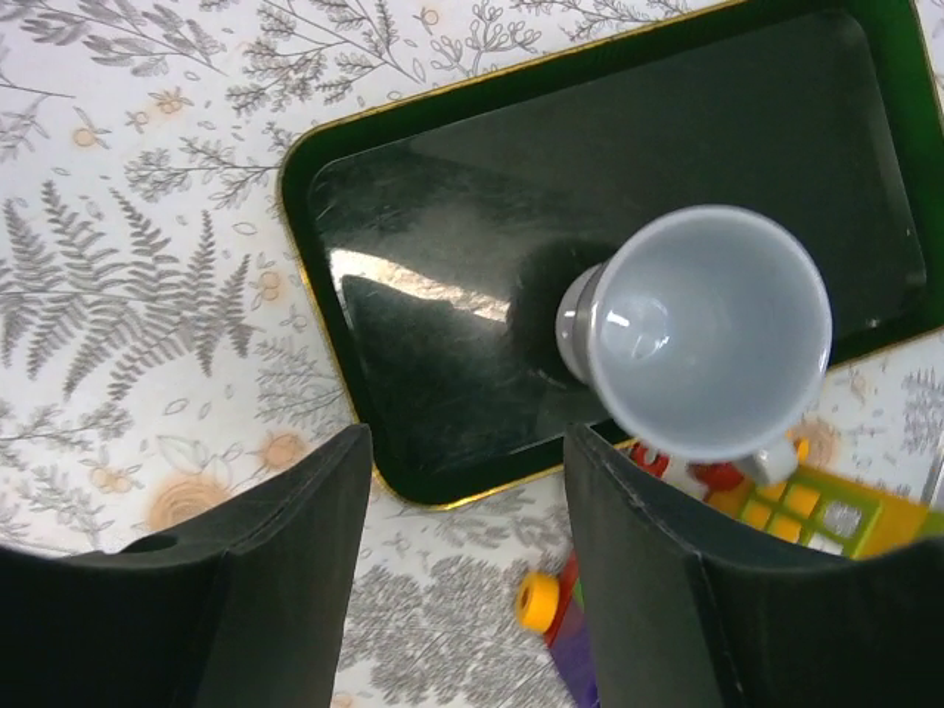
Estimate the position of the cup with respect to the gripper's fingertips: three numbers x, y, z in inches, camera axes x right, y down, z forward.
3.5, -1.2, 3.1

